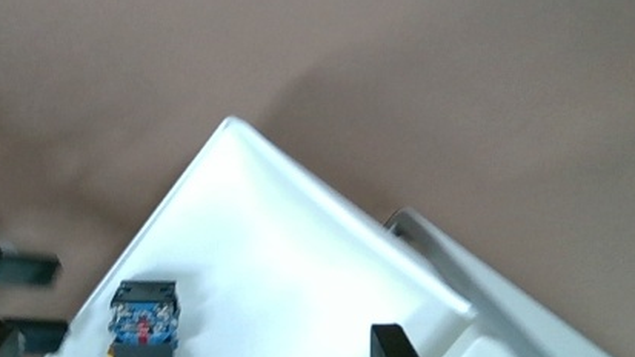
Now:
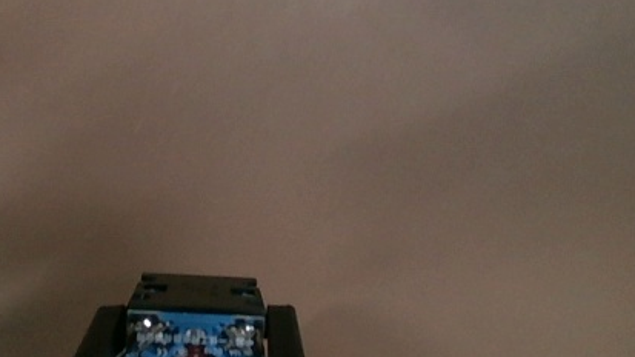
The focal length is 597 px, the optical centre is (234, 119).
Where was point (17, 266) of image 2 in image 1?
[20, 91]
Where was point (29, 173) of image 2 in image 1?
[12, 10]
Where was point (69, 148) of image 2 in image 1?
out of view
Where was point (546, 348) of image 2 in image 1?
[487, 88]
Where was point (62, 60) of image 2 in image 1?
out of view
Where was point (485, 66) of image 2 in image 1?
out of view
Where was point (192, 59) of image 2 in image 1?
out of view
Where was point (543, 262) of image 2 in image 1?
[472, 10]
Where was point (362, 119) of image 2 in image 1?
out of view
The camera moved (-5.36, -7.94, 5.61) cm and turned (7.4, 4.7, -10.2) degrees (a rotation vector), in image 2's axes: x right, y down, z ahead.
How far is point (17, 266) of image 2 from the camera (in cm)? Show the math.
Match in image 1: (20, 91)
Lens distortion: small
With the camera's turn undone = (20, 91) rotated by (-7.4, -4.7, 10.2) degrees = (-35, 125)
Shift in y = 125 - 266 = -141 px
Pixels from centre = 125 - 119 = 6 px
Depth = (focal length · move down - pixels from centre · move ahead) / shift = (597 · (-7.94) - 6 · 5.61) / (-141) = (-4740.18 - 33.66) / (-141) = -4773.84 / (-141) = 33.9 cm
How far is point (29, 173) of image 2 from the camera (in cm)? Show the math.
Match in image 1: (12, 10)
Lens distortion: small
With the camera's turn undone = (12, 10) rotated by (-7.4, -4.7, 10.2) degrees = (-24, 43)
Shift in y = 43 - 173 = -130 px
Pixels from centre = 43 - 119 = -76 px
Depth = (focal length · move down - pixels from centre · move ahead) / shift = (597 · (-7.94) - (-76) · 5.61) / (-130) = (-4740.18 - (-426.36)) / (-130) = -4313.82 / (-130) = 33.2 cm
